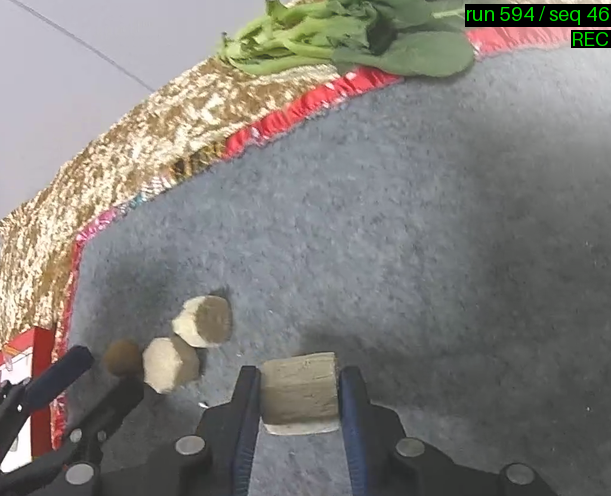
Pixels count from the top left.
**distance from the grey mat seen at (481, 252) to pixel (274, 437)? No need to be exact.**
That's roughly 106 mm.

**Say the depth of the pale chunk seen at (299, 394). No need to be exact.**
About 106 mm.

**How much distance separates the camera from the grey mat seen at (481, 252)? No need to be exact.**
Its depth is about 113 mm.

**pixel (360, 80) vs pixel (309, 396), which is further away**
My answer is pixel (360, 80).

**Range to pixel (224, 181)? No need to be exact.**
185 mm, roughly.

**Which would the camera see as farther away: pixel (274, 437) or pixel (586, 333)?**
I think pixel (274, 437).

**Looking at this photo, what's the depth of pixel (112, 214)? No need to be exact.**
Estimated at 239 mm.

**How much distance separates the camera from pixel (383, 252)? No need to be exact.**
Depth: 132 mm.

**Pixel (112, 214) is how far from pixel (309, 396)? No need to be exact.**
It comes to 207 mm.

